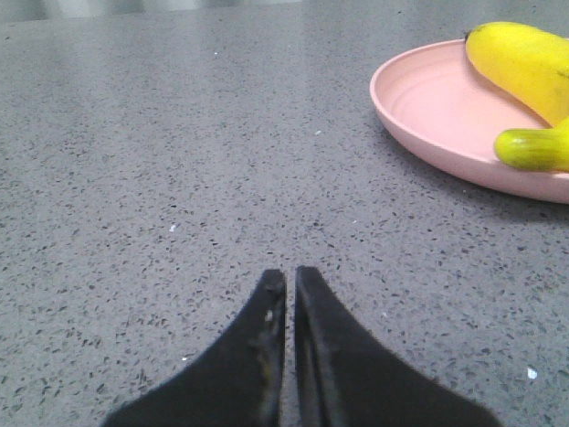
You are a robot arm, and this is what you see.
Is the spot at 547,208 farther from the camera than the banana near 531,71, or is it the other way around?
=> The banana near 531,71
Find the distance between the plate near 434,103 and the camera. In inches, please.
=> Approx. 12.0in
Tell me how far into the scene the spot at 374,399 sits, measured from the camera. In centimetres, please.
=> Approx. 5.8cm
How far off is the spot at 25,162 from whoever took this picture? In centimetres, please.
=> Approx. 28.0cm
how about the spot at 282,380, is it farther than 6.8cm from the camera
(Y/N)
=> Y
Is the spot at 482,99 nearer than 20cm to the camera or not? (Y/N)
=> N
